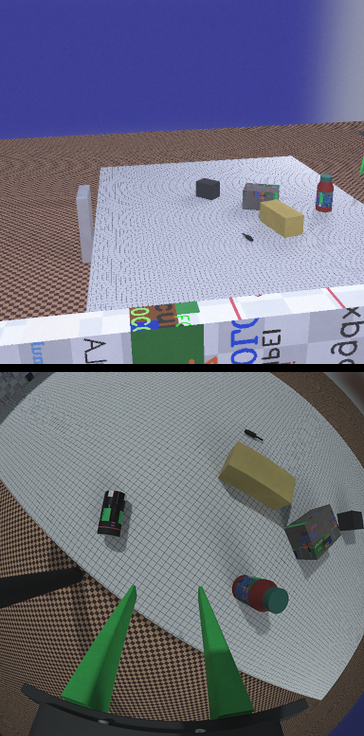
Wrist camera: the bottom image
Between the block at (x=350, y=521) and the box at (x=258, y=477), which is nearer the lens?
Answer: The box is nearer.
Which of the plug at (x=252, y=434) or the battery at (x=111, y=514) is the shorter distance from the camera?
Answer: Going with the battery.
Distance of the spot at (x=316, y=572) from the lens? A rough figure will do.
Answer: Depth: 289 mm.
For this image, is the bottle at (x=260, y=593) less than 100 mm away from the camera? (Y/N)
Answer: N.
Depth-wise, how much farther is the spot at (x=151, y=715) than the spot at (x=358, y=624)? A rough figure will do.
Answer: 596 mm, approximately.
how far away is the spot at (x=112, y=478) from the camera in this shot
A rough figure will do.
Answer: Roughly 248 mm from the viewpoint.
